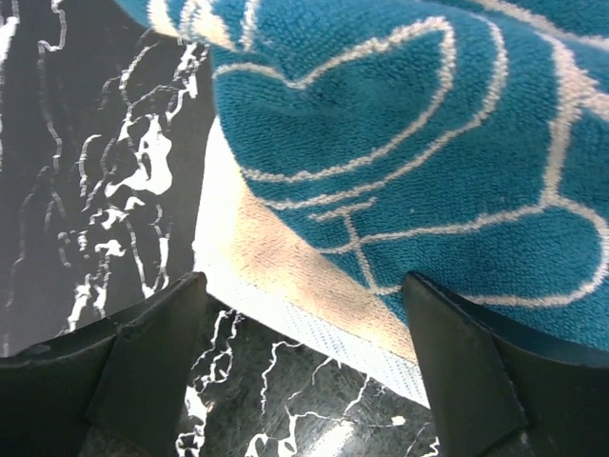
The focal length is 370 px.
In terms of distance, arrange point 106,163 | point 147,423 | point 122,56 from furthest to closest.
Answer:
point 106,163
point 122,56
point 147,423

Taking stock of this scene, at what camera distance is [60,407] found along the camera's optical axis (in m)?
0.06

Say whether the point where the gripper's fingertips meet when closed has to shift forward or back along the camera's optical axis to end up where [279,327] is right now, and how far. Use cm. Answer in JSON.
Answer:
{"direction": "forward", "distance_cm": 3.4}

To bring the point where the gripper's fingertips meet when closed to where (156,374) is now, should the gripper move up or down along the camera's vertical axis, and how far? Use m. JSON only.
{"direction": "down", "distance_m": 0.020}

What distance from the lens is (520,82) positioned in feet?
0.33

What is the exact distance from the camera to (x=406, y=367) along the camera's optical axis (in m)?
0.16

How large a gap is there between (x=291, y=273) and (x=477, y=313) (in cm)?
8.9

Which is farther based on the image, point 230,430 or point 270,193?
point 230,430

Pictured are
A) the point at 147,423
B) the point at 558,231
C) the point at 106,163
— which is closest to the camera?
the point at 147,423

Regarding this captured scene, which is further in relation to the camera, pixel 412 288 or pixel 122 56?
pixel 122 56

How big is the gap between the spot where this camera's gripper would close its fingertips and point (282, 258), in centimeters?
2.5

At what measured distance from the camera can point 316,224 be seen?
147 mm

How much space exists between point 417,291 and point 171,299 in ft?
0.27

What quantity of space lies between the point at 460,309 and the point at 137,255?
0.582 ft

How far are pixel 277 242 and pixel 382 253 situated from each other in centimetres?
5.0

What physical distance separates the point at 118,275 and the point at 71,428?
17.1 centimetres

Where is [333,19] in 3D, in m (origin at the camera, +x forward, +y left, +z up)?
(0.104, -0.007, 0.060)

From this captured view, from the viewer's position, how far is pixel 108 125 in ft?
0.65

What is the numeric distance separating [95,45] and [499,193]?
0.20 metres

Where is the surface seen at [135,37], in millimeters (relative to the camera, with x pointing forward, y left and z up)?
(179, 84, 95)

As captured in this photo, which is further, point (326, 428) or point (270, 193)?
point (326, 428)

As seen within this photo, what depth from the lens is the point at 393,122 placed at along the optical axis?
4.69 inches

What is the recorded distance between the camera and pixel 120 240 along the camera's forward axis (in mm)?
214

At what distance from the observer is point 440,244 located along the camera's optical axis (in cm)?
13.5

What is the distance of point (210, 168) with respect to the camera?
0.17m

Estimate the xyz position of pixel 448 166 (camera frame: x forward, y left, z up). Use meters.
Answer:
(0.122, -0.046, 0.022)

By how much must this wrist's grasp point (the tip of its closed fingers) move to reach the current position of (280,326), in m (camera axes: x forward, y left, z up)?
(0.033, 0.012, -0.026)
